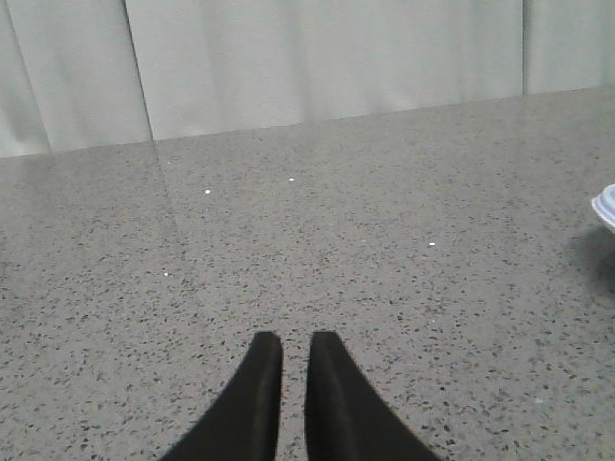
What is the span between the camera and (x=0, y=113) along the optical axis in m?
0.600

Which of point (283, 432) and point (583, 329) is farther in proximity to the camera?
point (583, 329)

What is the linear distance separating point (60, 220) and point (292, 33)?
1.061ft

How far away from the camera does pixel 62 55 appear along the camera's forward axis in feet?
1.862

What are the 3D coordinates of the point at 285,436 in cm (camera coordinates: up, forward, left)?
(-7.9, 20.5, 0.8)

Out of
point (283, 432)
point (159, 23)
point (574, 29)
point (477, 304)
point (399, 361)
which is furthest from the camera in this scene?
point (574, 29)

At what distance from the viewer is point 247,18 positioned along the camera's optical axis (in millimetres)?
567

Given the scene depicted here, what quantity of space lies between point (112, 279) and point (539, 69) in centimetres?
52.7

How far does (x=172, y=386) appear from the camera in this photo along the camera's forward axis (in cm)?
23.6

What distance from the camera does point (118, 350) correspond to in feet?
0.864

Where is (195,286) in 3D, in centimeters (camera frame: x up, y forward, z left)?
(-3.3, 31.0, 6.6)

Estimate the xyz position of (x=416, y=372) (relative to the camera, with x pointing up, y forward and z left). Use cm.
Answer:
(-6.0, 22.8, -4.6)

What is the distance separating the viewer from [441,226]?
1.133ft

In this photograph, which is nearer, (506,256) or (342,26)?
(506,256)

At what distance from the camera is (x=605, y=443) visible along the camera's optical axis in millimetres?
187

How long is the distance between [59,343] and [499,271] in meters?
0.235

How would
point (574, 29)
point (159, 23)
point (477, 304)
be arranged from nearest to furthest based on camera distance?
point (477, 304)
point (159, 23)
point (574, 29)

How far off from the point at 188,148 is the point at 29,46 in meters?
0.197

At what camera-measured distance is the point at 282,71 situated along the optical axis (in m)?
0.599

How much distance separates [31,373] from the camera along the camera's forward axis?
255mm

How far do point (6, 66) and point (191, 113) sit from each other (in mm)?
203

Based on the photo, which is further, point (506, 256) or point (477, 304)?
point (506, 256)

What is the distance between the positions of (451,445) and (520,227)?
0.179 metres
